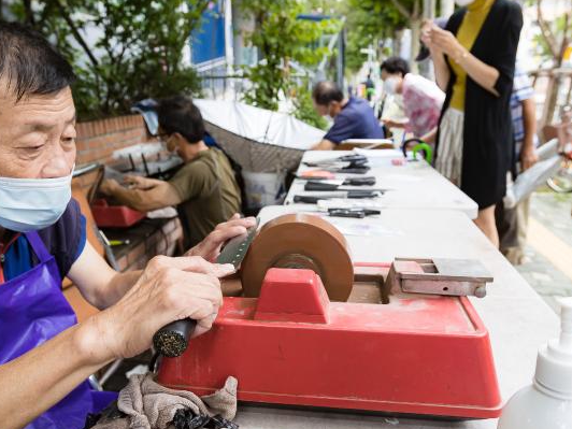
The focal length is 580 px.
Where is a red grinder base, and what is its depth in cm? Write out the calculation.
Position in the image: (345, 352)
Edge pixels: (165, 358), (490, 361)
Size in pixels = √((490 - 165)² + (361 - 358)²) = 325 px
Real size ≈ 35.3 cm
Distance = focal length × real size / size in pixels = 580 × 35.3 / 325 = 63.0 cm
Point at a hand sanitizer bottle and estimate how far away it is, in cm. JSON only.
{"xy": [555, 416], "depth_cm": 43.4}
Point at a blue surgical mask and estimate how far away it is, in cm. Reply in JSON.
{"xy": [20, 199], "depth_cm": 71.8}
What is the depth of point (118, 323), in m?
0.610
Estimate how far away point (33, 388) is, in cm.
58.0
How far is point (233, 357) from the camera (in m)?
0.646
